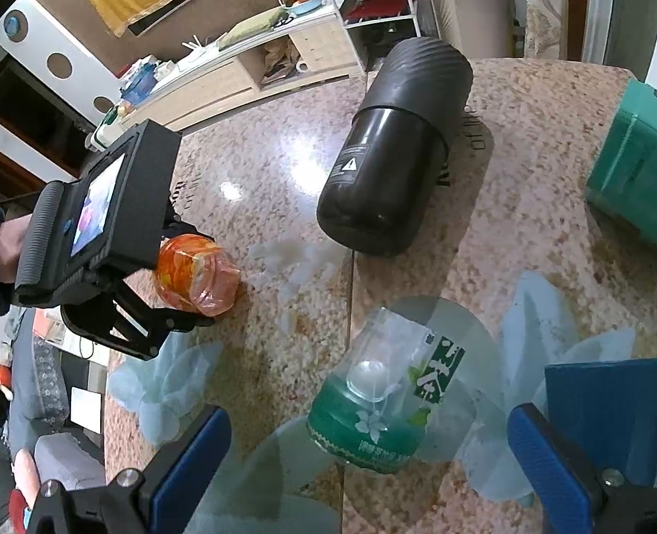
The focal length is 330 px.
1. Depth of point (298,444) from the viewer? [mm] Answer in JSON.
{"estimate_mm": 210}
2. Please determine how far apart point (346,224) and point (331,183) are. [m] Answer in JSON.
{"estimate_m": 0.028}
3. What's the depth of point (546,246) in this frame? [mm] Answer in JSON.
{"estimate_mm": 193}
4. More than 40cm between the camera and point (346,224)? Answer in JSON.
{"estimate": false}
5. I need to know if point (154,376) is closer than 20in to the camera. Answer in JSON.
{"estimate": true}
